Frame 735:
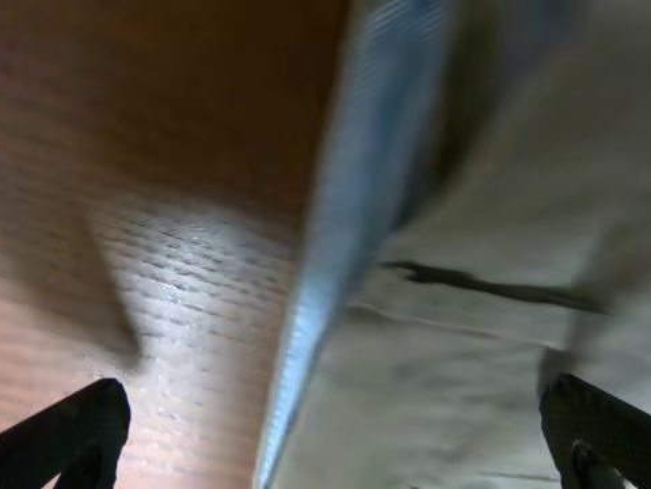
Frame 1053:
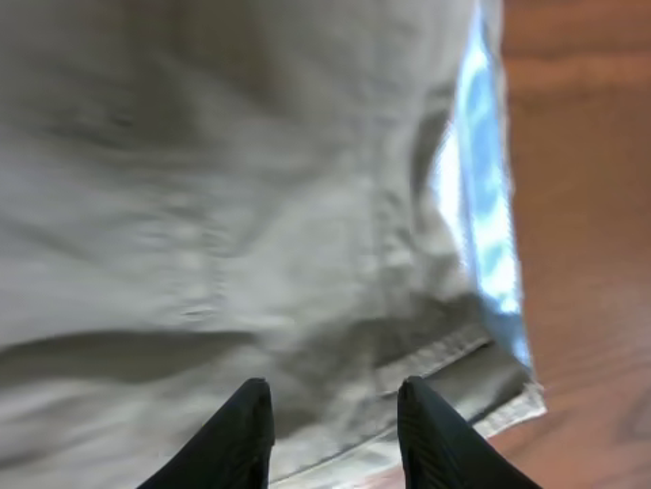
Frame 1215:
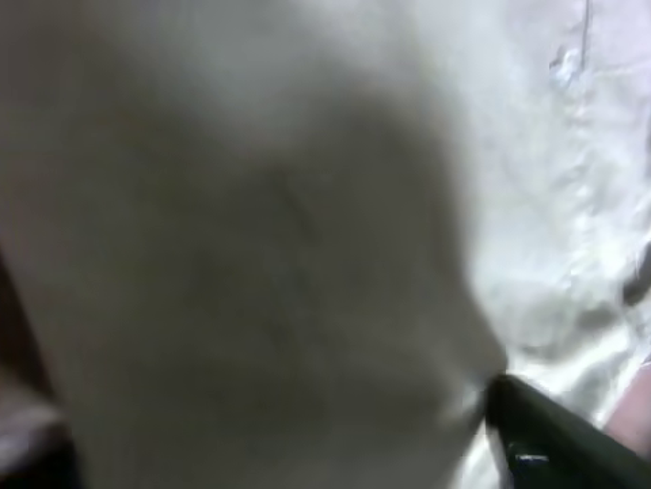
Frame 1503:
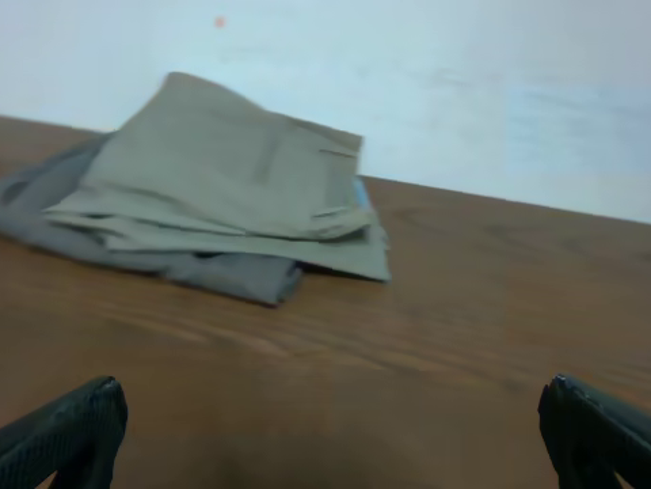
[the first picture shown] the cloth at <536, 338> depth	0.11 m
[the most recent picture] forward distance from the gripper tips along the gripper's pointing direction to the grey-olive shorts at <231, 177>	0.38 m
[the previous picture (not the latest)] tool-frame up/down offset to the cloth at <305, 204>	up by 0.03 m
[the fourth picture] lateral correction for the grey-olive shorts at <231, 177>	left
